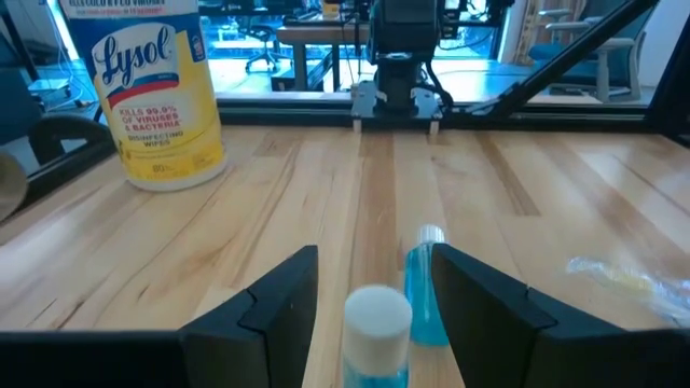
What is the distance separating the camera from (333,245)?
282 millimetres

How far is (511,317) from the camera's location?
0.07 meters

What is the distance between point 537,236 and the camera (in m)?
0.29

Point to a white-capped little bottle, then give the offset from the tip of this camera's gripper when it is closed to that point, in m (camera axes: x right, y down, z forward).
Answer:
[376,330], offset (-0.001, 0.022, -0.002)

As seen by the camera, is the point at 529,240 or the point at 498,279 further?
the point at 529,240

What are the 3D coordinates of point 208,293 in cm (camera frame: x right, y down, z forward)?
(-9.5, 6.6, 23.9)

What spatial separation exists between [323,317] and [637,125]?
513mm

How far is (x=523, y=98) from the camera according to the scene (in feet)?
1.56

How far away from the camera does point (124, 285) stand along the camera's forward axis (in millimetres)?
247

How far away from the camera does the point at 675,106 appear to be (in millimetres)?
443

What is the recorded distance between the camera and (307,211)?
1.065 feet

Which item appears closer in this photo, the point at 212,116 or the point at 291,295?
the point at 291,295

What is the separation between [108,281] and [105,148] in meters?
0.25

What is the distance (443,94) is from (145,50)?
375 mm

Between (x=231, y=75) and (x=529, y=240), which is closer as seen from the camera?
(x=529, y=240)

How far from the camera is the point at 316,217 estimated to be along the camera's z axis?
1.041 feet

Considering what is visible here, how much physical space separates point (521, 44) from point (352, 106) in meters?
3.89

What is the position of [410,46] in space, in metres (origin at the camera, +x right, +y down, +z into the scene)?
(0.081, -0.193, 0.446)
